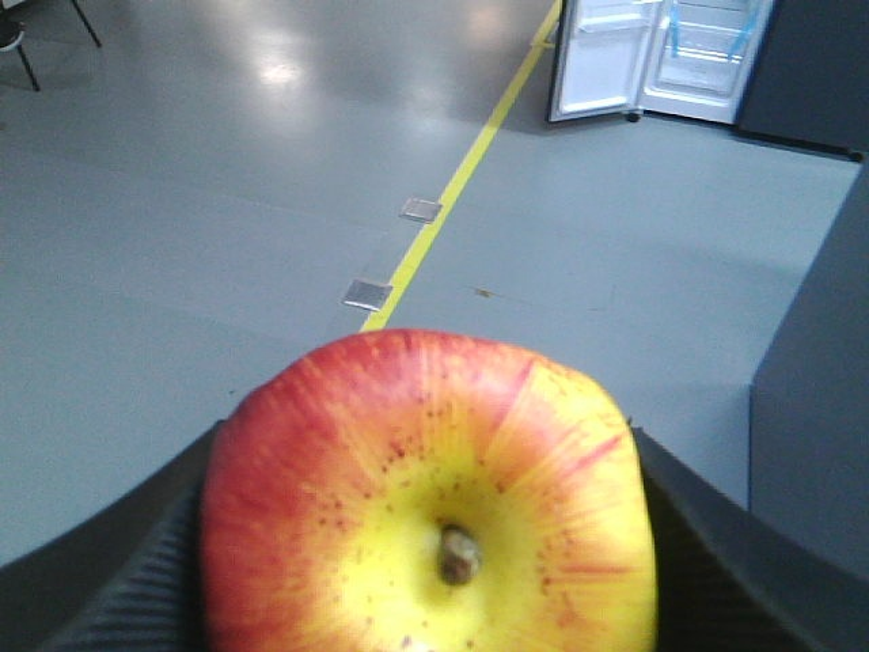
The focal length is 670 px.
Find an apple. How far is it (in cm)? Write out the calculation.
Position in the image: (424, 489)
Opposite edges: (204, 491), (642, 491)
Apparent size = 642 - 204 = 438 px
Physical size ~ 6.1 cm
Depth = focal length * physical size / apparent size = 670 * 6.1 / 438 = 9.3 cm
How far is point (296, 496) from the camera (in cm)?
8.9
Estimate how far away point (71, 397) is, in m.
1.622
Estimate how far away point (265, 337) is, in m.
1.770
